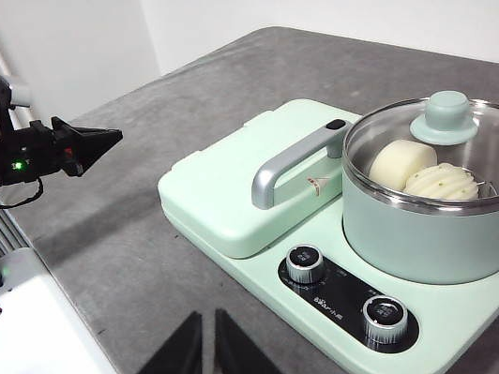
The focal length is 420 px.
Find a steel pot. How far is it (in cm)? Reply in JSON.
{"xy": [420, 239], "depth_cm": 33.4}
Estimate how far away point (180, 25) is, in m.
1.381
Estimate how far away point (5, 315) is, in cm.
51.5
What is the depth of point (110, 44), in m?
1.493
